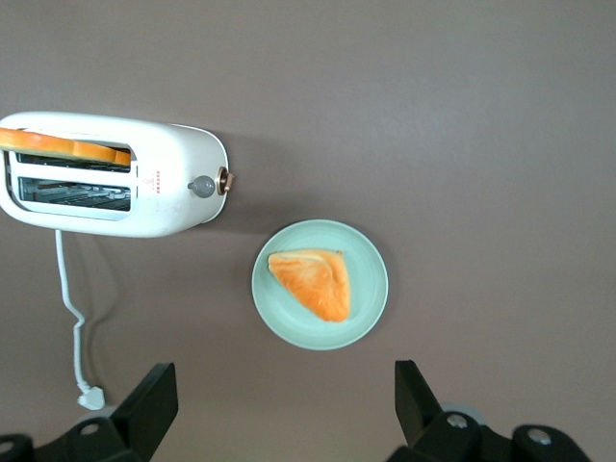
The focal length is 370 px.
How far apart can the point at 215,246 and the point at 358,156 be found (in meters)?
0.251

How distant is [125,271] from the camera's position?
57.9cm

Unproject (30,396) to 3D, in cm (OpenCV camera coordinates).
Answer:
(-48.5, 28.3, 63.2)

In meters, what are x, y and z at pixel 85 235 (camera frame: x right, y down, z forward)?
(-0.354, 0.005, 0.573)

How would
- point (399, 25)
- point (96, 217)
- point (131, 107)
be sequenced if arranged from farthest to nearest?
point (131, 107) → point (399, 25) → point (96, 217)

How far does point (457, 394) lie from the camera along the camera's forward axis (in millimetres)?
574

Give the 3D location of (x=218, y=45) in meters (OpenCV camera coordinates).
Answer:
(-0.130, -0.258, 0.510)

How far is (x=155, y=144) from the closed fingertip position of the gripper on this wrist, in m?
0.307

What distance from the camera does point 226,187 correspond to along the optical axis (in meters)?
0.494

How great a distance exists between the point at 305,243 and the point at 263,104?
20.7 cm

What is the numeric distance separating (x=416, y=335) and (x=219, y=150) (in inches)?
15.50

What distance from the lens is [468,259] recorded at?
21.11 inches

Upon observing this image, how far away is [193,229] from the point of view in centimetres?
55.9

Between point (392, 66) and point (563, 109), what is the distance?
236mm

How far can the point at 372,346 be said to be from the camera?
1.870 ft

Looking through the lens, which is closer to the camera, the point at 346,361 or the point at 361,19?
the point at 361,19

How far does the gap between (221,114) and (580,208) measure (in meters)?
0.521

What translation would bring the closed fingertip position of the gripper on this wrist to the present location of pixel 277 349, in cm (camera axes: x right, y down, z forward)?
(-4.5, 13.3, 42.8)

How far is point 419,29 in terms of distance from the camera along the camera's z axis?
0.488 m

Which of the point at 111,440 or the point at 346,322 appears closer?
the point at 111,440

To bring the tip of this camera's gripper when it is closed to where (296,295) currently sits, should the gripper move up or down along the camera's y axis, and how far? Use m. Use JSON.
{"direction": "down", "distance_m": 0.037}

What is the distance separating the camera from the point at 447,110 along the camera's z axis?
50.3cm

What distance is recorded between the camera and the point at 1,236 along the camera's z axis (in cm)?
58.4

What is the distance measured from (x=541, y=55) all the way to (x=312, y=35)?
30.4 cm

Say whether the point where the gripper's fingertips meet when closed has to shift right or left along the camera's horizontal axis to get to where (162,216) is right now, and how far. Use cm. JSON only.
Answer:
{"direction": "left", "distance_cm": 14.9}

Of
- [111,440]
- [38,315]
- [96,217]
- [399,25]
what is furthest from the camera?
[38,315]

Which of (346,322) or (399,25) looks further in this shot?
(346,322)
